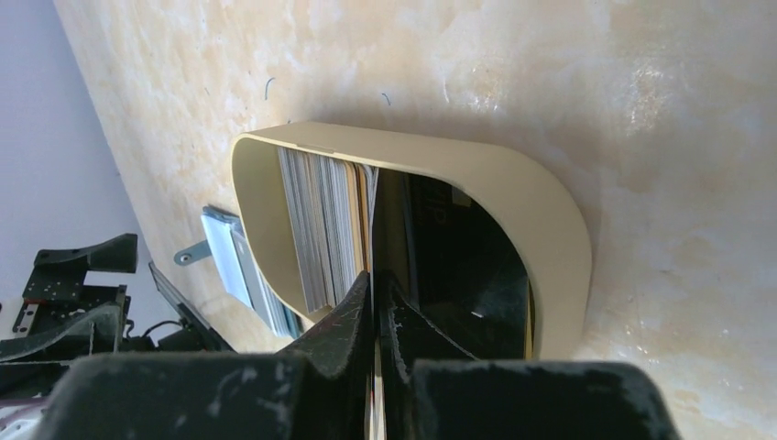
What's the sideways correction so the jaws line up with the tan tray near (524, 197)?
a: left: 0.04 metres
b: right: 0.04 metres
b
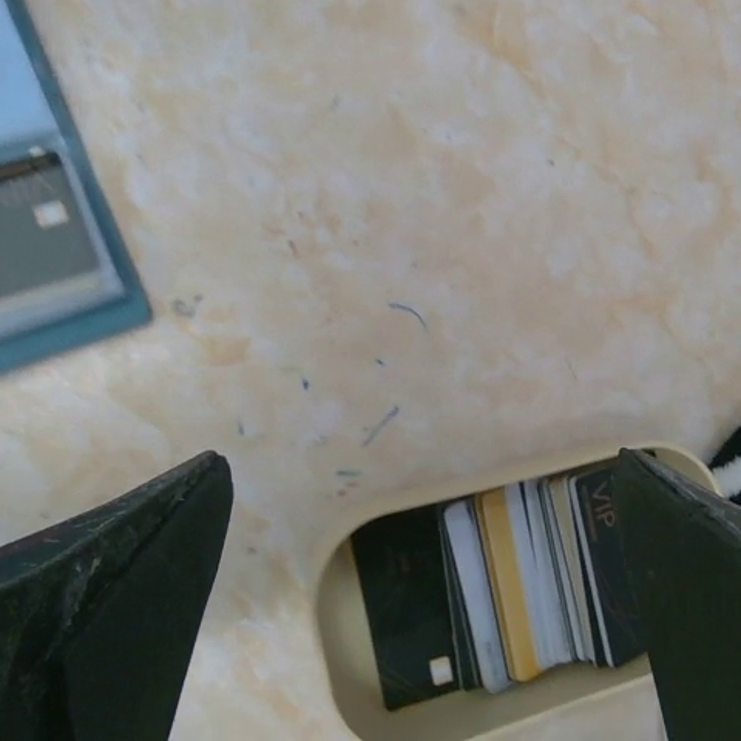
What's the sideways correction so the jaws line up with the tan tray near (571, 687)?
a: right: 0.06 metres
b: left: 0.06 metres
a
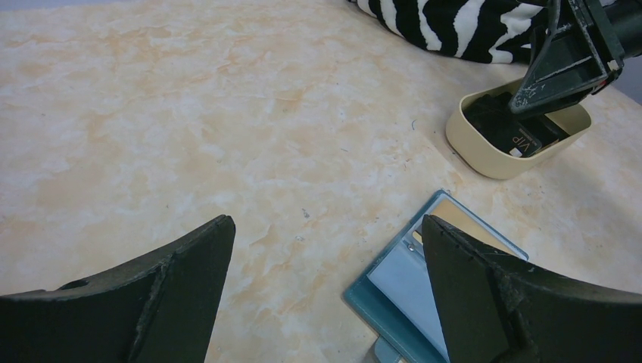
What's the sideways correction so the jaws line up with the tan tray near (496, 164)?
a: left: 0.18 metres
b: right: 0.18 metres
b
